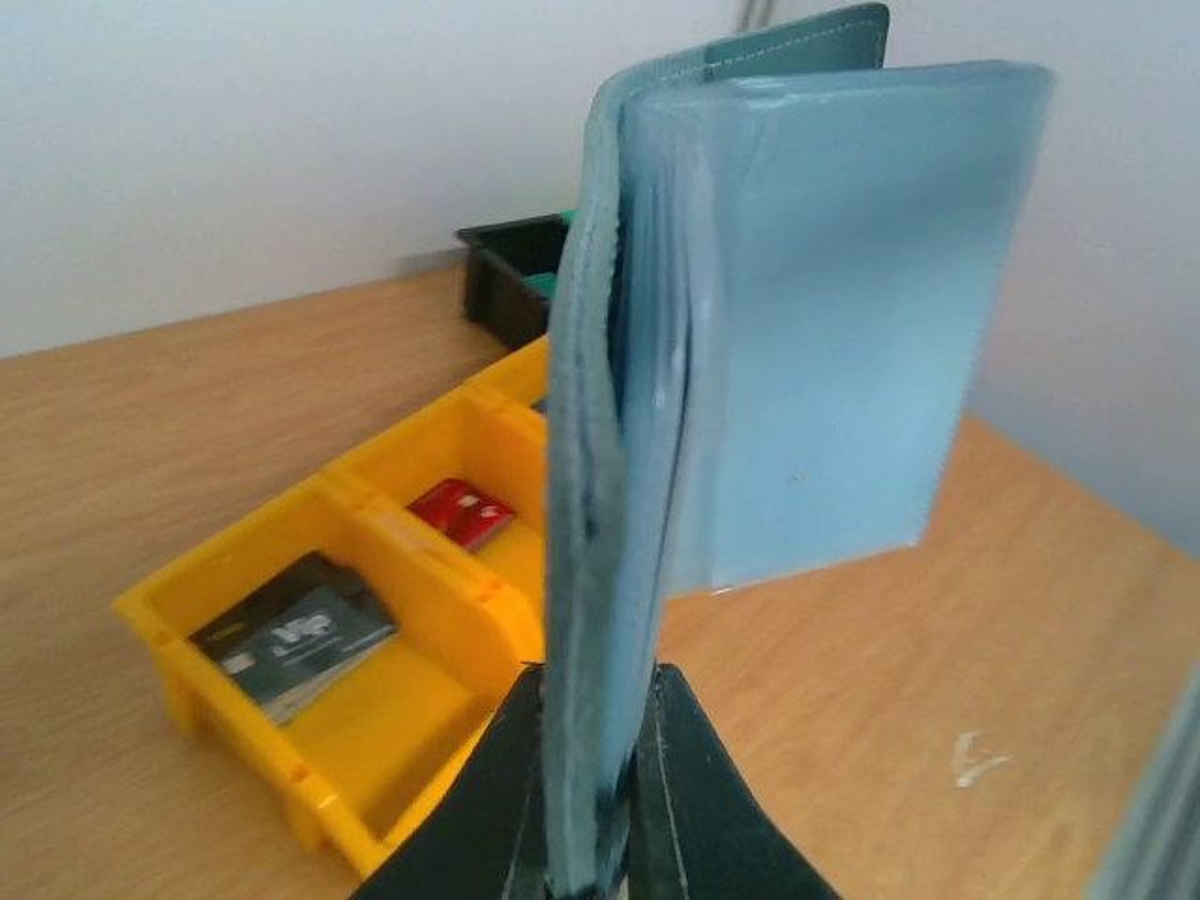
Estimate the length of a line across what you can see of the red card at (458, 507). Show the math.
Real span: about 5.4 cm
Endpoints: (433, 490), (496, 534)
Span in the image = sqrt((496 - 433)^2 + (534 - 490)^2) = 77 px
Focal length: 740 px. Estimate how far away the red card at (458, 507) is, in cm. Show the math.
Depth = focal length * real span / span in the image = 740 * 5.4 / 77 = 51.9 cm
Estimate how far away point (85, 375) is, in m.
0.532
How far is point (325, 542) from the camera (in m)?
0.415
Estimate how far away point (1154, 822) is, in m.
0.436
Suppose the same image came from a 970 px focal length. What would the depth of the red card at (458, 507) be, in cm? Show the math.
Depth = focal length * real span / span in the image = 970 * 5.4 / 77 = 68.0 cm
